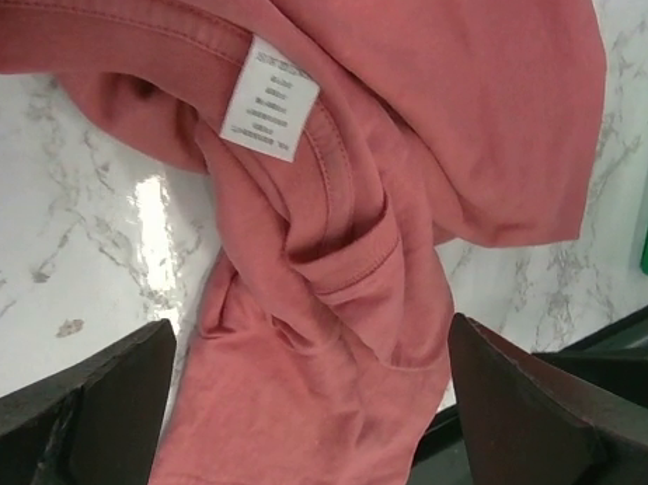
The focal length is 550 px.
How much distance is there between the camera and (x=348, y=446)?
0.315m

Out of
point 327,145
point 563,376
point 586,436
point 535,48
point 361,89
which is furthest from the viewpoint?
point 535,48

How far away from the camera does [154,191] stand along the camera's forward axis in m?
0.217

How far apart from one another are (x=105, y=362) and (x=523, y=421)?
3.18 inches

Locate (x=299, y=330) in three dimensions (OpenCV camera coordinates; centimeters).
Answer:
(-1.1, 3.9, 24.2)

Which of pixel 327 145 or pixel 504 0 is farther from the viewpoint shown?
pixel 504 0

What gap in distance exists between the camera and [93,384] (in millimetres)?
97

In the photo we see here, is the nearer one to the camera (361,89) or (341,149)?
(341,149)

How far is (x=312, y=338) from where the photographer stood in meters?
0.247

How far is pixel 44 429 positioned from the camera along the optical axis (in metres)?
0.078

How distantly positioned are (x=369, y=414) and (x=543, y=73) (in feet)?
0.688

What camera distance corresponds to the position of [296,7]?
194 mm

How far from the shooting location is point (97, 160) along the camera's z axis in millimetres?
201

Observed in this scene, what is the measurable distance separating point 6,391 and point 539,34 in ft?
0.893

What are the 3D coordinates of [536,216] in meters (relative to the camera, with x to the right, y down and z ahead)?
(0.110, -0.013, 0.288)

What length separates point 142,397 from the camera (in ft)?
0.394

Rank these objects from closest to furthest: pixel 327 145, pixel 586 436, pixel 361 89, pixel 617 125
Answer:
pixel 586 436 < pixel 327 145 < pixel 361 89 < pixel 617 125

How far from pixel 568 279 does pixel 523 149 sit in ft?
0.606

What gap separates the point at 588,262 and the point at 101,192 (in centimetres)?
36.3

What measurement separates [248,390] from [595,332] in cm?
33.8

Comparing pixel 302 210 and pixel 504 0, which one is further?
pixel 504 0

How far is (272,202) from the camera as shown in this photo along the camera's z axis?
209 millimetres

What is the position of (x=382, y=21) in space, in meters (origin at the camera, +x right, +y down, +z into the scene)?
(0.023, -0.086, 0.218)
